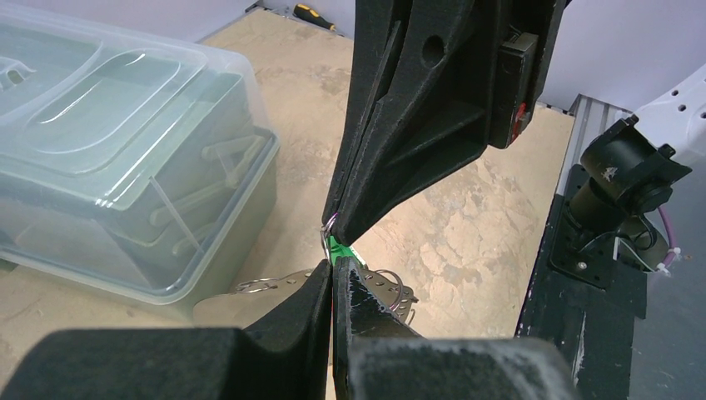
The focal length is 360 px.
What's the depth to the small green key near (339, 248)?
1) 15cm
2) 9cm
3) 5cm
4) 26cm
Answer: 1
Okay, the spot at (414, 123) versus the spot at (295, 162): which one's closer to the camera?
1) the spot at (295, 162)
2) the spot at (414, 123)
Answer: 2
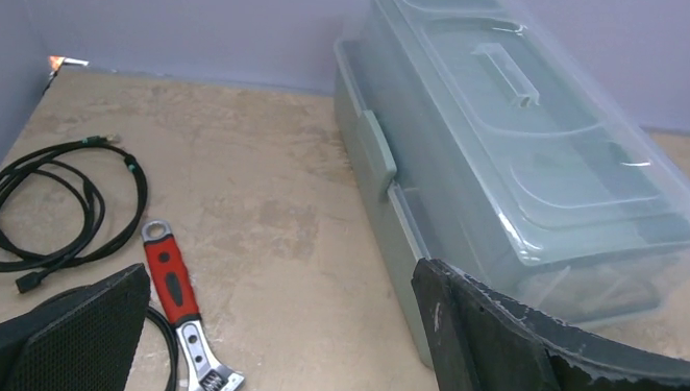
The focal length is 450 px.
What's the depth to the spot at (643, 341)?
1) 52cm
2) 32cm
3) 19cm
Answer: 1
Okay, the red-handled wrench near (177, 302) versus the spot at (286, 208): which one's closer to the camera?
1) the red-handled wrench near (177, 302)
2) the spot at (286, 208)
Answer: 1
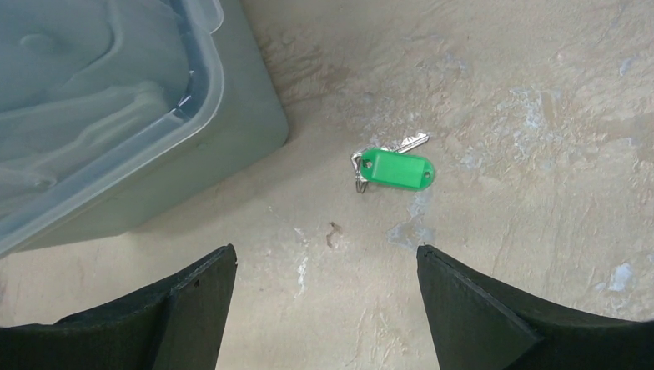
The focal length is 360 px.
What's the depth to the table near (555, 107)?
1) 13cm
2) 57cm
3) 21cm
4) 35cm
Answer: 3
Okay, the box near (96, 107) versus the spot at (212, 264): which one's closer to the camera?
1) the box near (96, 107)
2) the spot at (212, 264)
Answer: 2
